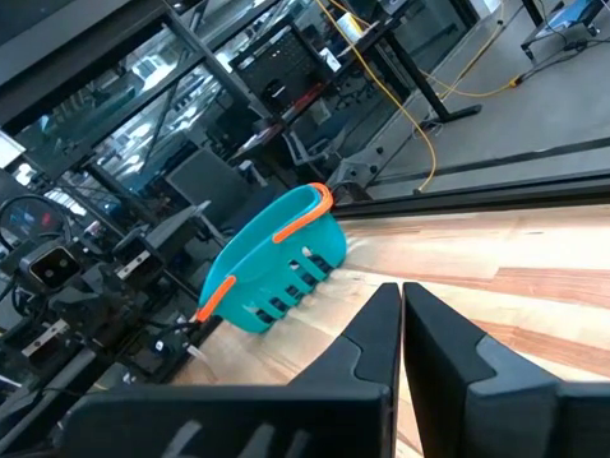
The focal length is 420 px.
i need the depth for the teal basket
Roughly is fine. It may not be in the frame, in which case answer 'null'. 534 millimeters.
